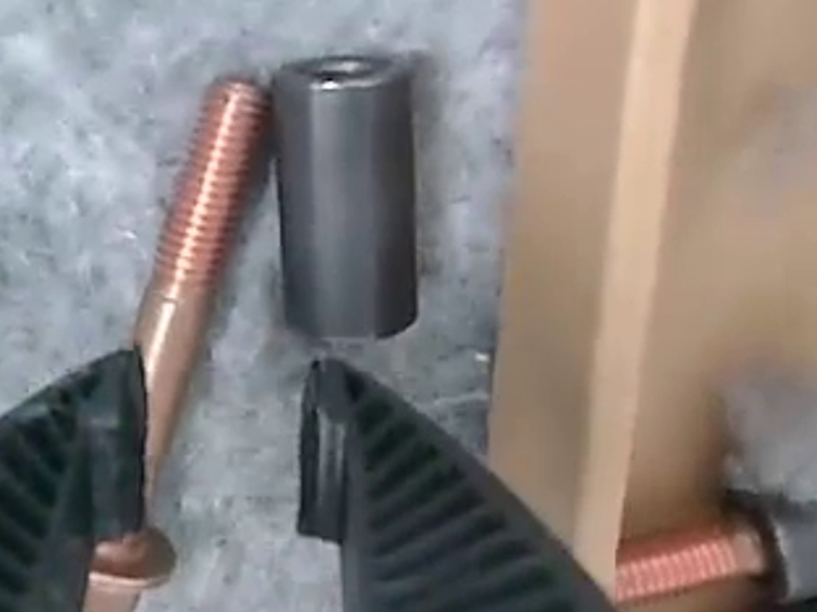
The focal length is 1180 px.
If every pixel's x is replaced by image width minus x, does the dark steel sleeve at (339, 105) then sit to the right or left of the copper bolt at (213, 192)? Left
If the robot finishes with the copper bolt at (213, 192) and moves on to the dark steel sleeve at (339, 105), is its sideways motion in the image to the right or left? Right
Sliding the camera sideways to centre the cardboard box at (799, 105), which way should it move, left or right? Right
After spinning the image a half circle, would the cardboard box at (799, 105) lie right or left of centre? Left
